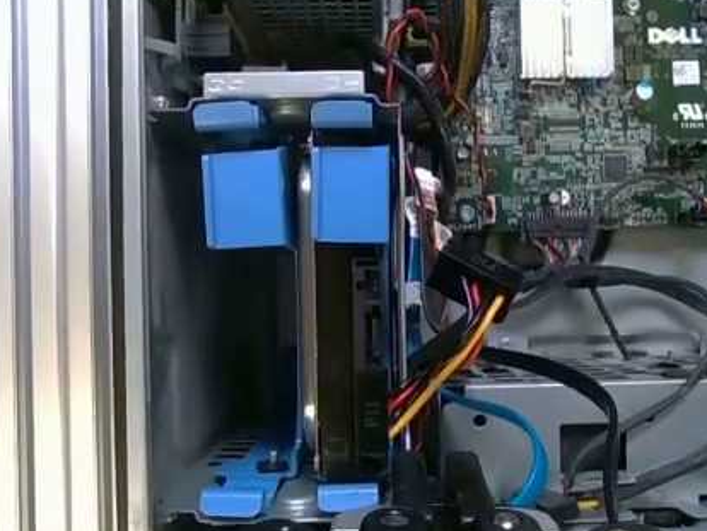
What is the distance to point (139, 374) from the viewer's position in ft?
0.584

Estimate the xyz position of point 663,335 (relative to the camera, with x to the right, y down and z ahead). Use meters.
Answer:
(0.155, 0.035, 0.328)

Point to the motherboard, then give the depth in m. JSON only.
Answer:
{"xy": [660, 91], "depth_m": 0.320}

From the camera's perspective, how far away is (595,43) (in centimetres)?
31.6

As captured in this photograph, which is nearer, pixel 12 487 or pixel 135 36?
pixel 135 36

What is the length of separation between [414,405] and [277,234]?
0.060m

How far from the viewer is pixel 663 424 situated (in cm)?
23.5

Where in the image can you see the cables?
(458, 328)

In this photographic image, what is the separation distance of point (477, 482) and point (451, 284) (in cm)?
6.0

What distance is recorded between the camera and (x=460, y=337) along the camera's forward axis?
0.624 ft

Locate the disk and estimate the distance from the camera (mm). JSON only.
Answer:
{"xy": [349, 328], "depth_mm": 191}

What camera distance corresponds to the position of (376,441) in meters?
0.183

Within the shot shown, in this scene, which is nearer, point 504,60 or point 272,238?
point 272,238

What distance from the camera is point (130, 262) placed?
0.178 meters

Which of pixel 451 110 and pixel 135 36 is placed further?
pixel 451 110

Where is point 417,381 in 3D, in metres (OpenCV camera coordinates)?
(0.018, 0.033, 0.187)

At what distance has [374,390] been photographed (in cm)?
18.3

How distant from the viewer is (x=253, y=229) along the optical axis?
18.7cm

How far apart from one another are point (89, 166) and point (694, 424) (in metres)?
0.304
